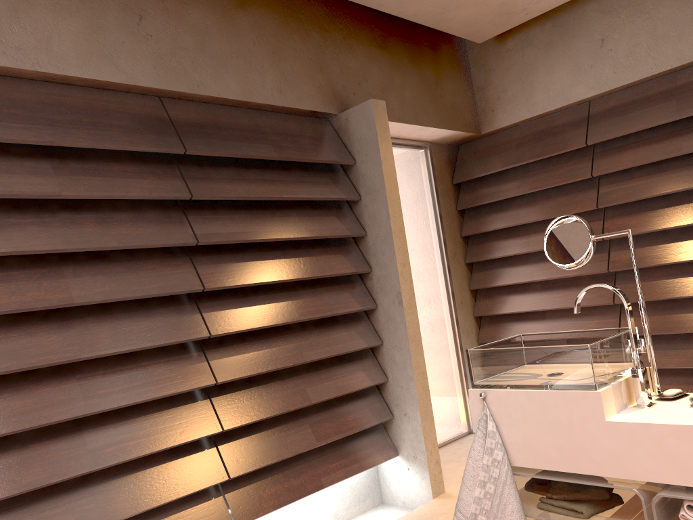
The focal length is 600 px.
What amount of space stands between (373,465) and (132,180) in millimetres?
1722

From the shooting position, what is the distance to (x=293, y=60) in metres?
3.04

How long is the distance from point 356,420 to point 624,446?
1.53 m

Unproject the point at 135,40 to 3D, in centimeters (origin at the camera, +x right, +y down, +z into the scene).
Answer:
(-86, -90, 245)

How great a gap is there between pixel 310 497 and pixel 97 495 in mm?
1080

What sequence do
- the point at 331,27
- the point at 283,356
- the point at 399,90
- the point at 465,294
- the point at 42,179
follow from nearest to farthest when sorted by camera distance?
the point at 42,179 → the point at 283,356 → the point at 331,27 → the point at 399,90 → the point at 465,294

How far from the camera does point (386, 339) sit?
306 centimetres

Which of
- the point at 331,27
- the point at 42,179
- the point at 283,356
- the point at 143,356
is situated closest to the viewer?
the point at 42,179

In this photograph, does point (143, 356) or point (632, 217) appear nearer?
point (143, 356)

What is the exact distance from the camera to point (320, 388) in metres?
2.79

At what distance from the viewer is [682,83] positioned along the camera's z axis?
3262 mm

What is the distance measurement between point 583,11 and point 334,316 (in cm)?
238

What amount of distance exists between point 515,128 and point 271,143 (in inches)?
77.3

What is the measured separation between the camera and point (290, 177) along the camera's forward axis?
290cm

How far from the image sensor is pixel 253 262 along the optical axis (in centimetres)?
266

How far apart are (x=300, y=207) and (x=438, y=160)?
1.58m

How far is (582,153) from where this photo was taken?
12.0ft

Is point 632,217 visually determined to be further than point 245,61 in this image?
Yes

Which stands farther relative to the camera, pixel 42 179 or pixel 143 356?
pixel 143 356

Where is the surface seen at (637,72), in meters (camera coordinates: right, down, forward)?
(1.64, -1.06, 3.40)

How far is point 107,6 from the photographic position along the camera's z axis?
94.1 inches

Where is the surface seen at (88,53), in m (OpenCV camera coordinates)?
(-0.99, -0.79, 2.31)

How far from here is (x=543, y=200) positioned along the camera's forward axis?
3839 millimetres
